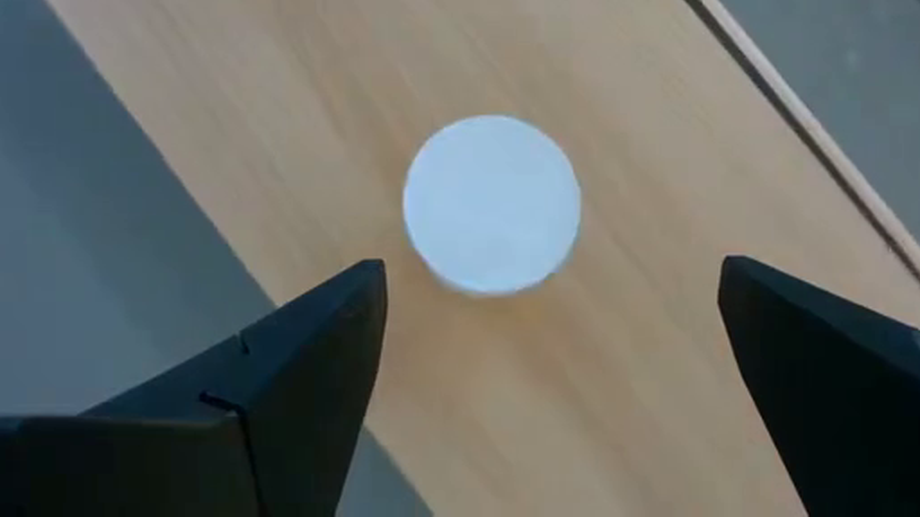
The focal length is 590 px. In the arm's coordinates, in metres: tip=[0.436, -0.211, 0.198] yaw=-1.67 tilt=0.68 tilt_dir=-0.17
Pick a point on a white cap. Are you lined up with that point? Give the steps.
White cap: at (491, 207)
Spot straight below the gripper: (524, 336)
Offset right in the image ~ -0.014 m
Offset up in the image ~ 0.025 m
Image right, in the arm's axes = (cos(yaw), sin(yaw)) = (cos(-1.67), sin(-1.67)) = (-0.099, -0.995)
Image up, in the arm's axes = (-sin(yaw), cos(yaw)) = (0.995, -0.099)
Move = offset right * image right + offset up * image up = -0.014 * (-0.099, -0.995) + 0.025 * (0.995, -0.099) = (0.026, 0.011) m
Goal = tip + move = (0.436, -0.211) + (0.026, 0.011) = (0.462, -0.200) m
Length of the move = sqrt(0.026**2 + 0.011**2) = 0.028 m
Lined up (within 0.02 m)? 0.028 >= 0.02, so no
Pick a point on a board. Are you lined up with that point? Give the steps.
Board: at (211, 51)
Spot straight below the gripper: (524, 336)
Offset right in the image ~ -0.114 m
Offset up in the image ~ 0.096 m
Image right, in the arm's axes = (cos(yaw), sin(yaw)) = (cos(-1.67), sin(-1.67)) = (-0.099, -0.995)
Image up, in the arm's axes = (-sin(yaw), cos(yaw)) = (0.995, -0.099)
Move = offset right * image right + offset up * image up = -0.114 * (-0.099, -0.995) + 0.096 * (0.995, -0.099) = (0.107, 0.104) m
Goal = tip + move = (0.436, -0.211) + (0.107, 0.104) = (0.543, -0.107) m
Length of the move = sqrt(0.107**2 + 0.104**2) = 0.149 m
Lined up (within 0.02 m)? 0.149 >= 0.02, so no
